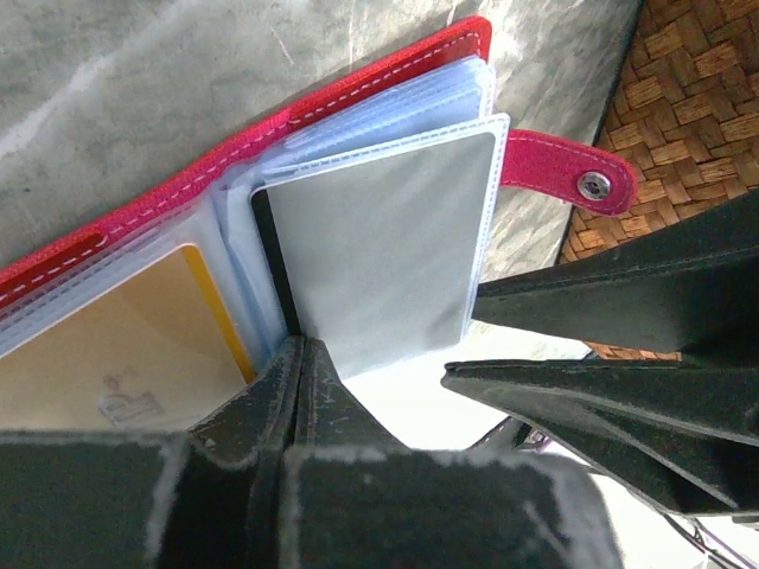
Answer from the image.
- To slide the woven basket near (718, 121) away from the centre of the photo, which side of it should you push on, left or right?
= left
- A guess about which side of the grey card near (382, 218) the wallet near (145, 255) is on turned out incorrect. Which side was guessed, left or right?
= right
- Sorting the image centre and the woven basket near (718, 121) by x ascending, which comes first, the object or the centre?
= the centre
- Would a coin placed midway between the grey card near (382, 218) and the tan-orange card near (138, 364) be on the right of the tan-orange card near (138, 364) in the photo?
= yes
